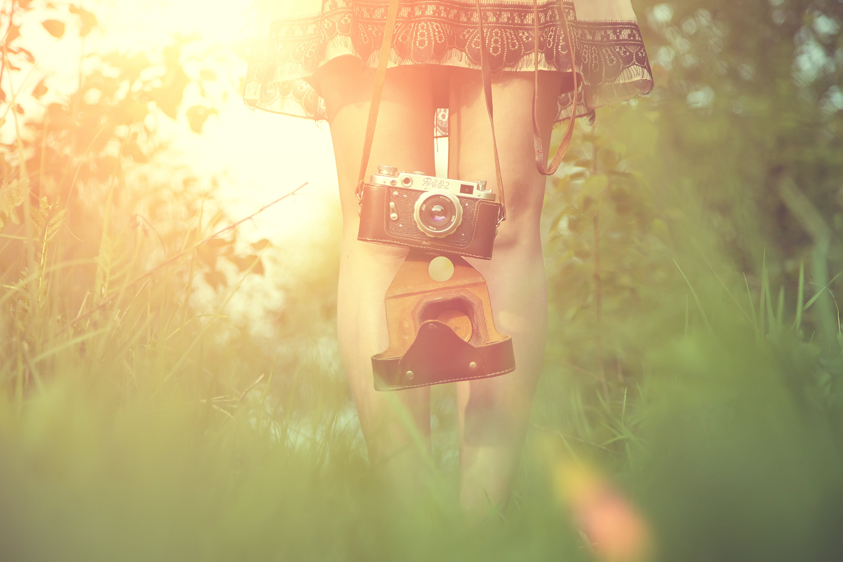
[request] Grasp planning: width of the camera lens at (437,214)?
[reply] Around 4.8cm across.
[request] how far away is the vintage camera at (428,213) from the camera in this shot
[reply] Looks like 76.1cm.
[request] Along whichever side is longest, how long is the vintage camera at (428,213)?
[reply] 13.7cm end to end.
